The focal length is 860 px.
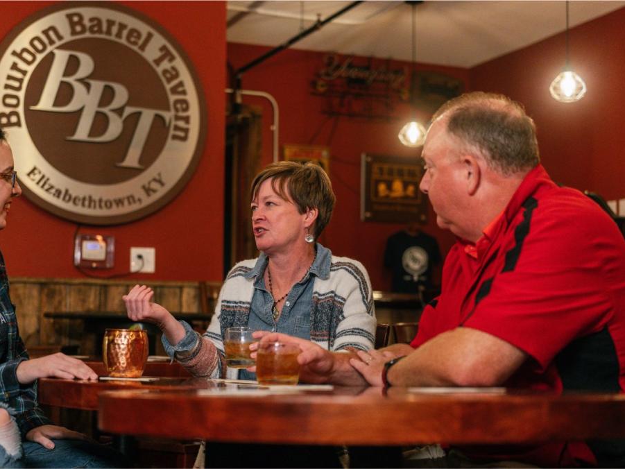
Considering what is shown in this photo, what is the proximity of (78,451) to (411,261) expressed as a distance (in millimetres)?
6458

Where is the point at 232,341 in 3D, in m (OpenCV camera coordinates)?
(-0.16, 0.21, 1.71)

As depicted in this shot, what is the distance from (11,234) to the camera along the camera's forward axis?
4.25m

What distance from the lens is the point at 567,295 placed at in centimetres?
137

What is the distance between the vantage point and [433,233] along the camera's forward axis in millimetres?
8827

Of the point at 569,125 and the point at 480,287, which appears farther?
the point at 569,125

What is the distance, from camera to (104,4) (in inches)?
177

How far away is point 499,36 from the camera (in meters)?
7.91

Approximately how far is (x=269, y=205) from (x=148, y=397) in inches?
55.5

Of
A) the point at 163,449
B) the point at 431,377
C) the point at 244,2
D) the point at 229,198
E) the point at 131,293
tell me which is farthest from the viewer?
the point at 229,198

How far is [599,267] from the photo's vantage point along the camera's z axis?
1.43 meters

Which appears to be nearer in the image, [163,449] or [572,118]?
[163,449]

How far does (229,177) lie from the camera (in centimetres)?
876

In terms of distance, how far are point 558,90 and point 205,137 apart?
2786 millimetres

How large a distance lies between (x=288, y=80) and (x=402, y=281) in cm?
223

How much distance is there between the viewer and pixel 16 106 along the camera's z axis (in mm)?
4280

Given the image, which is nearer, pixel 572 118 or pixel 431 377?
pixel 431 377

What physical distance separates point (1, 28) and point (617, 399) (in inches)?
156

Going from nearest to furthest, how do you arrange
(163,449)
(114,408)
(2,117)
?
(114,408) < (163,449) < (2,117)

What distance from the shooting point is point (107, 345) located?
6.00 ft

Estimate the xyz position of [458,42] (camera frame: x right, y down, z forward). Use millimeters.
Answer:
(1374, -1801, 8087)

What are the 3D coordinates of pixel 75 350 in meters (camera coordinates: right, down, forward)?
(-1.18, 0.58, 4.25)

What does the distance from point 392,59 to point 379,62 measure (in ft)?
0.48
